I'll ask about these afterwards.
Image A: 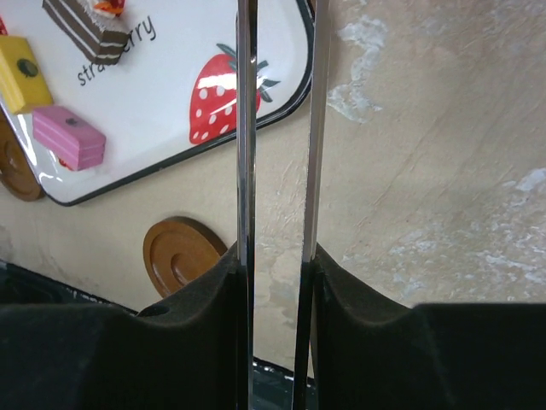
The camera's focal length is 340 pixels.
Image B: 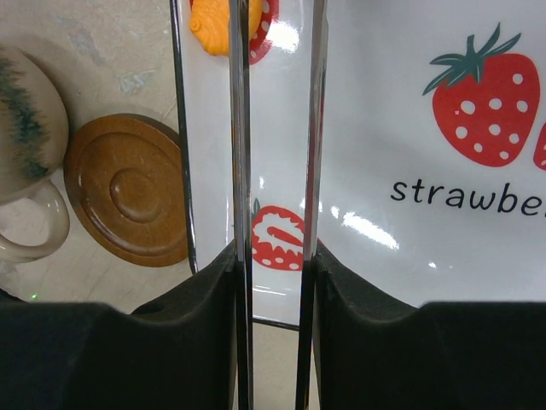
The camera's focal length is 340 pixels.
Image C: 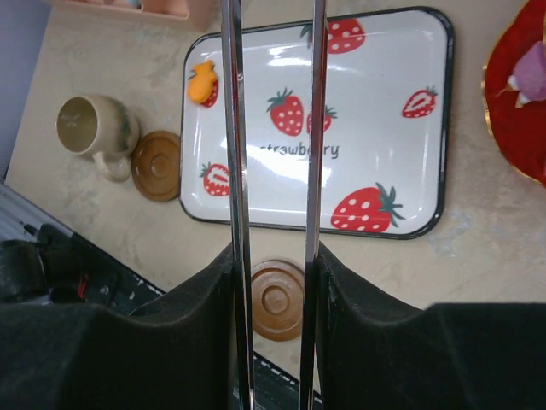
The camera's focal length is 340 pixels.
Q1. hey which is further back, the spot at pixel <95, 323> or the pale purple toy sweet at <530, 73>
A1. Between the pale purple toy sweet at <530, 73> and the spot at pixel <95, 323>, the one that lies farther from the camera is the pale purple toy sweet at <530, 73>.

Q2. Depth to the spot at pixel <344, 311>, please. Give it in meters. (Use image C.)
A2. The camera is separated from the spot at pixel <344, 311> by 0.071 meters.

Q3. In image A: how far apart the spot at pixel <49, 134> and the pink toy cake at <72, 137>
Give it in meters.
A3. As the crow flies, the spot at pixel <49, 134> to the pink toy cake at <72, 137> is 0.033 meters.

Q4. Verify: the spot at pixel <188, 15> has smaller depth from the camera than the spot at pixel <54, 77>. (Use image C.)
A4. Yep.

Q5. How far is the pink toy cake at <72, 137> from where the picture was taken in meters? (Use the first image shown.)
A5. The camera's distance to the pink toy cake at <72, 137> comes out to 0.298 meters.

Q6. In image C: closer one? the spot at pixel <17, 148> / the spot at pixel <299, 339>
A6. Between the spot at pixel <299, 339> and the spot at pixel <17, 148>, the nearer to the camera turns out to be the spot at pixel <299, 339>.

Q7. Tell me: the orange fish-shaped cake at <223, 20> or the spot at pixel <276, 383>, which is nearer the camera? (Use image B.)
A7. Of the orange fish-shaped cake at <223, 20> and the spot at pixel <276, 383>, the shallower in depth is the orange fish-shaped cake at <223, 20>.

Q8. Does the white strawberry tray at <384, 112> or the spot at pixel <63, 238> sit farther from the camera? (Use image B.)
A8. Out of the white strawberry tray at <384, 112> and the spot at pixel <63, 238>, the one further from the camera is the spot at pixel <63, 238>.

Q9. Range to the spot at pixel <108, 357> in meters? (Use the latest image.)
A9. The distance between the lens and the spot at pixel <108, 357> is 0.035 meters.

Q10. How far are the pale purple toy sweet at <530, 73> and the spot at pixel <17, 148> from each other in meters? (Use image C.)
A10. A string stretched from the pale purple toy sweet at <530, 73> to the spot at pixel <17, 148> would measure 0.817 meters.

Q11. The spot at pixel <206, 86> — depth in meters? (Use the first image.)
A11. The camera depth at the spot at pixel <206, 86> is 0.251 meters.

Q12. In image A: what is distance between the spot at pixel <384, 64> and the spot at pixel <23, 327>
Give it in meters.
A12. The distance separating the spot at pixel <384, 64> and the spot at pixel <23, 327> is roughly 0.209 meters.

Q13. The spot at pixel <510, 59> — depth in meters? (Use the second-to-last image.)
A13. Relative to the camera, the spot at pixel <510, 59> sits at a depth of 0.153 meters.

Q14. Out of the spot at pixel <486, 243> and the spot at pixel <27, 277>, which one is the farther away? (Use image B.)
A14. Of the spot at pixel <486, 243> and the spot at pixel <27, 277>, the camera is farther from the spot at pixel <27, 277>.

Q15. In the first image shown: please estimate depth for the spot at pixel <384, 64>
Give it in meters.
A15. The range from the camera to the spot at pixel <384, 64> is 0.196 meters.

